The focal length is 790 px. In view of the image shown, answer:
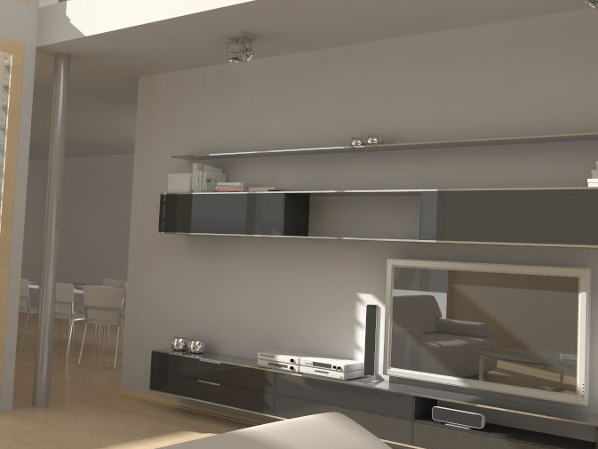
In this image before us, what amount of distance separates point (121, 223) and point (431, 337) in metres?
8.25

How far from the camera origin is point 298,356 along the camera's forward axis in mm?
5294

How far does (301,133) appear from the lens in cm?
565

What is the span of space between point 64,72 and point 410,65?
2.64m

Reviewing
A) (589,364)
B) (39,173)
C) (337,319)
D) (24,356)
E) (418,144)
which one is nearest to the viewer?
(589,364)

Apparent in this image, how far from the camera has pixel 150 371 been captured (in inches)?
235

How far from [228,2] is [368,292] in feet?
6.80

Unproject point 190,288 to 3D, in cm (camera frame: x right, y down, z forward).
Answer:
(-86, 51, 619)

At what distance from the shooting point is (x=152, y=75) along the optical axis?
6596mm

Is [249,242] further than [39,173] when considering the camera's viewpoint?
No

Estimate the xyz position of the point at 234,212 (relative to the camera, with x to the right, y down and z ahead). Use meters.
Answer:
(-0.46, -0.08, 5.59)

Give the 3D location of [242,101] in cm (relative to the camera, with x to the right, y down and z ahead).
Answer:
(-44, -94, 600)

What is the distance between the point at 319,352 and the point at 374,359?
0.53 metres

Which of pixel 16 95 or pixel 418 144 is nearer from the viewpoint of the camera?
pixel 418 144

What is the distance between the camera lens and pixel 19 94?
5663 millimetres

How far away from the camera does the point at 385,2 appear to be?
4.53 metres

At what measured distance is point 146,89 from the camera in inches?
261

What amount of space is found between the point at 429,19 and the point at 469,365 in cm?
209

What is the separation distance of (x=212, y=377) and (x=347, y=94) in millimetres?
2204

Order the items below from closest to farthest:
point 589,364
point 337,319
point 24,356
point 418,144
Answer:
point 589,364, point 418,144, point 337,319, point 24,356

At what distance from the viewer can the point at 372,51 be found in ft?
17.6

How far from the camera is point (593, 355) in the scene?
14.6 feet

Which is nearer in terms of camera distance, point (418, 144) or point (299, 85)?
point (418, 144)
